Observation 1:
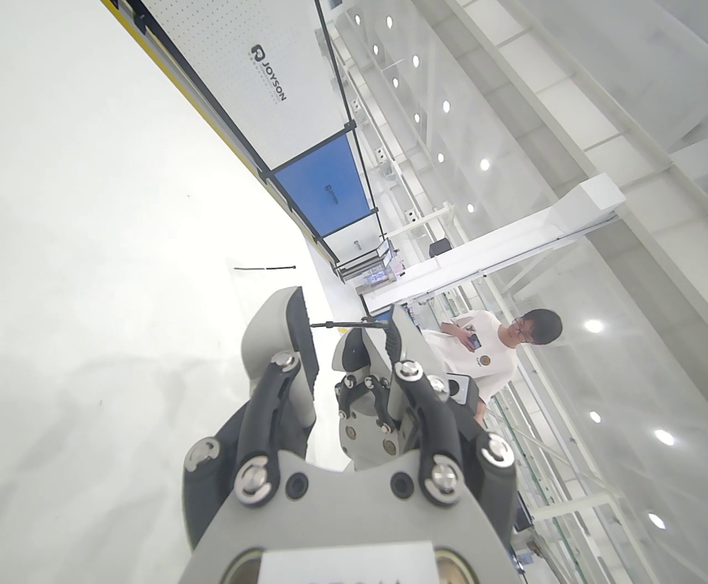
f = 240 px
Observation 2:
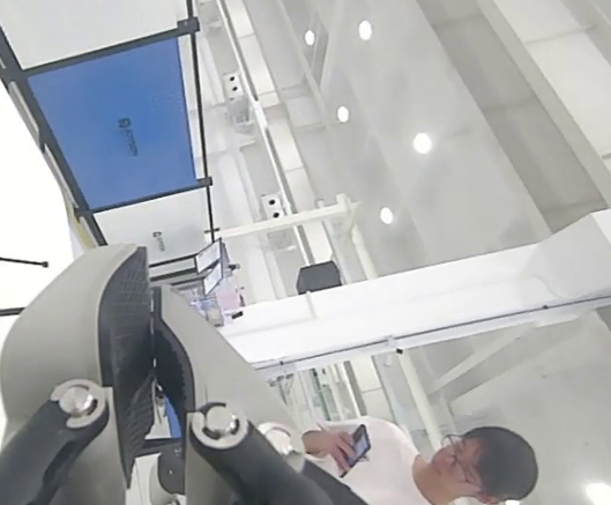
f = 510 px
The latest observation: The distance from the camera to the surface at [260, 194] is 5.14 m.
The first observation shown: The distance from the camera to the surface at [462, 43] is 3.74 m.
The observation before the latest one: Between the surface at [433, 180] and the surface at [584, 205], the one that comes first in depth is the surface at [584, 205].
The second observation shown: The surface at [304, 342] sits 3.54 m from the camera.
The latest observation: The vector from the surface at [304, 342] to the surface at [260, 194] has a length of 2.02 m.
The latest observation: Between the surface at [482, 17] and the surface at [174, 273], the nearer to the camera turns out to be the surface at [174, 273].
